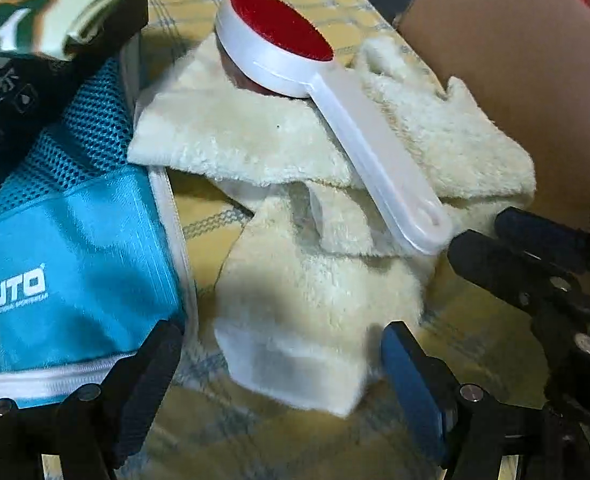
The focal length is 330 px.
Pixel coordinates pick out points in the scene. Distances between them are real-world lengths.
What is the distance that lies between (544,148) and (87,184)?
10.34 inches

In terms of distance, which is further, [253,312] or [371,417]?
[253,312]

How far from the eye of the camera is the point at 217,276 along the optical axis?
0.144m

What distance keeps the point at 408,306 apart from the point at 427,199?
4.7 cm

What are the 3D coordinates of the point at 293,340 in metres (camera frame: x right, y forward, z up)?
(0.000, 0.116, -0.036)

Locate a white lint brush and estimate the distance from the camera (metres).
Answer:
[337,107], 0.137 metres

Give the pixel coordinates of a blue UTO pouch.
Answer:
(58,284)

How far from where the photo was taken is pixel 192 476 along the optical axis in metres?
0.090

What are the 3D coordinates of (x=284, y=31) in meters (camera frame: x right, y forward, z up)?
(-0.004, 0.146, 0.106)

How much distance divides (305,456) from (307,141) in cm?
12.2

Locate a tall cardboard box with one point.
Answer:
[552, 70]

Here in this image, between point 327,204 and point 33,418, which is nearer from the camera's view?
point 33,418

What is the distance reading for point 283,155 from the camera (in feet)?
0.438

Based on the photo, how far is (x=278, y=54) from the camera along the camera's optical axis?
135 millimetres

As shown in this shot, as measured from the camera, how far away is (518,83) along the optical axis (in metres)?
0.170

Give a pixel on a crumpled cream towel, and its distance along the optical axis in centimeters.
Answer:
(311, 280), 13.1 centimeters

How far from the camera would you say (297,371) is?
0.110 metres

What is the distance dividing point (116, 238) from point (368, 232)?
95 mm

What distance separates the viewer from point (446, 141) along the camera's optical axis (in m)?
0.143

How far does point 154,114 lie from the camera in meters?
0.114

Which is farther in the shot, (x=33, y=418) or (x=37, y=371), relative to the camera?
(x=37, y=371)
